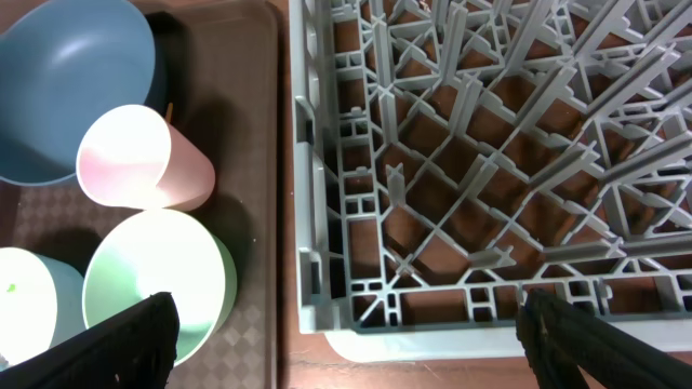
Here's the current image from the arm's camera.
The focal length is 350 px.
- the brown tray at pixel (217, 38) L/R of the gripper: Left.
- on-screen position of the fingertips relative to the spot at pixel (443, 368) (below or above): Above.
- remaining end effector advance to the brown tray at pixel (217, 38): 32.6 cm.
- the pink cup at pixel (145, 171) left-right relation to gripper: Left.
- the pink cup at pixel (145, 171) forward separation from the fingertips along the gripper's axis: 19.4 cm.
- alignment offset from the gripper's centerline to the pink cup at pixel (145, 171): Left: 16.3 cm; down: 3.1 cm.
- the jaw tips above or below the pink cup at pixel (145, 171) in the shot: Below.
